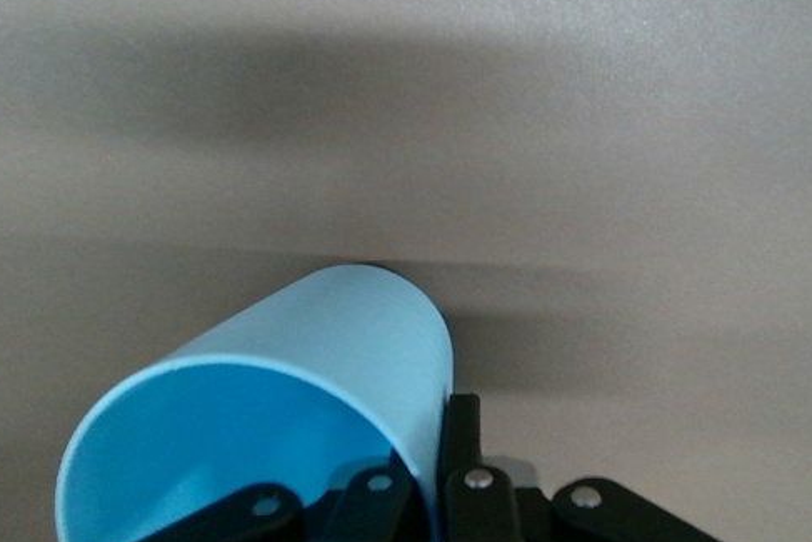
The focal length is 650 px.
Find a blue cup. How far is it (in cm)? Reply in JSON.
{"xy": [329, 376], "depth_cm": 12.4}
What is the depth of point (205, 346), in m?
0.128
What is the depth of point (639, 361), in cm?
20.5
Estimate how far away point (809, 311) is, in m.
0.202
